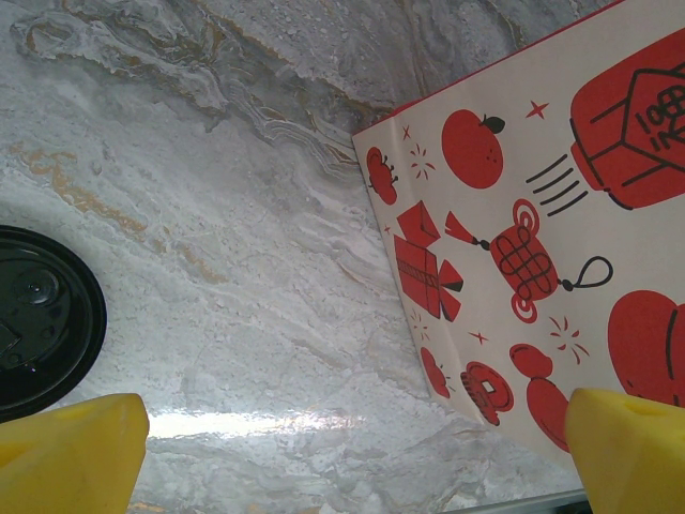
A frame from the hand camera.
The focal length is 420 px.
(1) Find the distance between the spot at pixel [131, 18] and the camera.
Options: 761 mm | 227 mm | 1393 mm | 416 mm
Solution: 227 mm
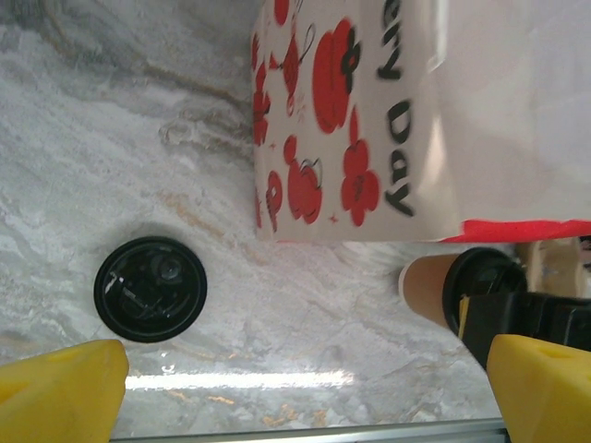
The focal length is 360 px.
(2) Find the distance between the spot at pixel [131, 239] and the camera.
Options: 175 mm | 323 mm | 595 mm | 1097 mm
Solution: 323 mm
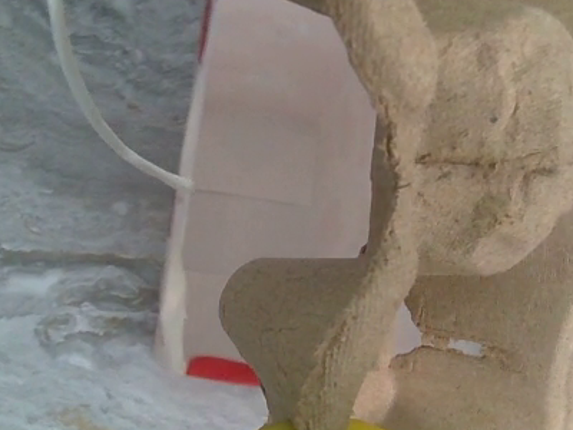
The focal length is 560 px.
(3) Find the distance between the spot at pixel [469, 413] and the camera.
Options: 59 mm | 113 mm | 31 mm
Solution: 113 mm
